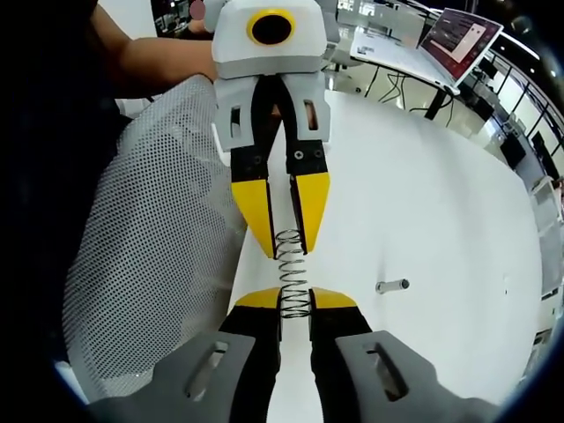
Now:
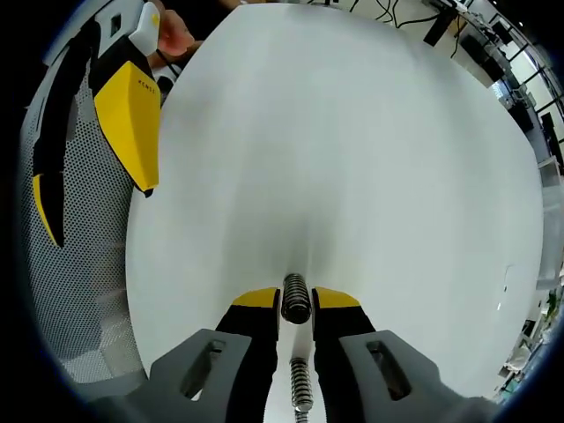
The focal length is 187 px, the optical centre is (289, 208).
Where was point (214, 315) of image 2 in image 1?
hidden
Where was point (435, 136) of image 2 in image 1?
[439, 199]
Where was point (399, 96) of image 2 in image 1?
[418, 177]
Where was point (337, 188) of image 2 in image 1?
[393, 235]
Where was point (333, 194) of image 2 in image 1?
[392, 238]
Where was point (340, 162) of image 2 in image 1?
[393, 221]
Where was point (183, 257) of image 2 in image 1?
[310, 280]
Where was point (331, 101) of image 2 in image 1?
[384, 185]
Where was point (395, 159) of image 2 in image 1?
[419, 217]
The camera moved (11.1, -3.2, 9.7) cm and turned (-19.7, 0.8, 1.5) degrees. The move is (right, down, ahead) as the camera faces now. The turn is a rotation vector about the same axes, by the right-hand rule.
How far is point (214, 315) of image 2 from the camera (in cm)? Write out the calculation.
In image 1: hidden, so can't triangulate
Estimated depth ≈ 12.7 cm
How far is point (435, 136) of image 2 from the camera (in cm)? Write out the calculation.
In image 1: (439, 199)
Lens distortion: too large to triangulate
Estimated depth ≈ 15.4 cm
